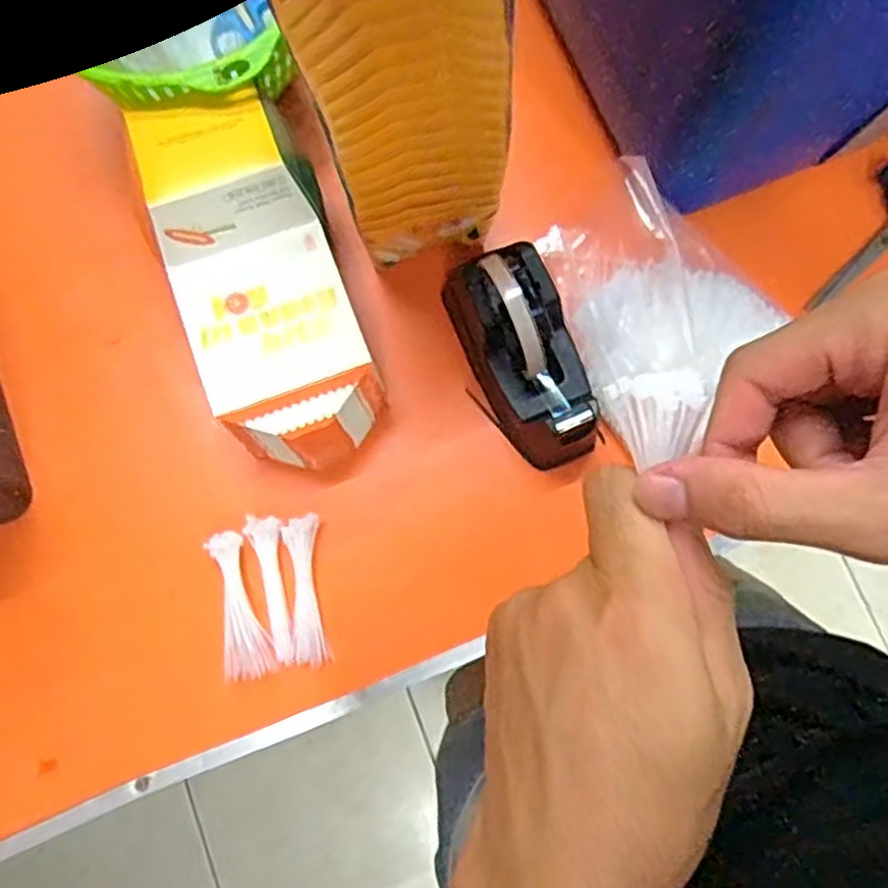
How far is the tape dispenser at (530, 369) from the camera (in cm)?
50.6
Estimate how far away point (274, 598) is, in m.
0.509
